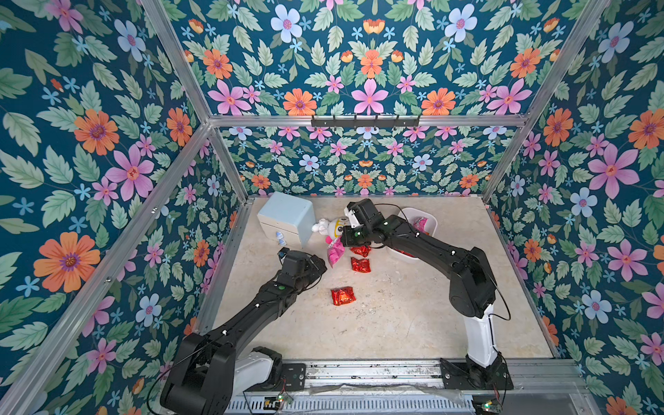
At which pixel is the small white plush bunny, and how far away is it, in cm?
(321, 226), 105.7 cm
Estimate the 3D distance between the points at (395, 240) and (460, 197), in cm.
73.3
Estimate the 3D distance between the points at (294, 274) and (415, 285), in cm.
48.3
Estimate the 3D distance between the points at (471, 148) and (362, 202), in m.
0.64
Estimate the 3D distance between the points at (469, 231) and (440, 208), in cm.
16.7
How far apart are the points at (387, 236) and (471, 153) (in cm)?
67.8
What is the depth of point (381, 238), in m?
0.66
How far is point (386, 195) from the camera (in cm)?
126.2
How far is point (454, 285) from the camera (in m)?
0.53
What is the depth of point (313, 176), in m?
1.18
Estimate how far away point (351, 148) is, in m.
1.06
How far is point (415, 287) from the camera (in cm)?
93.5
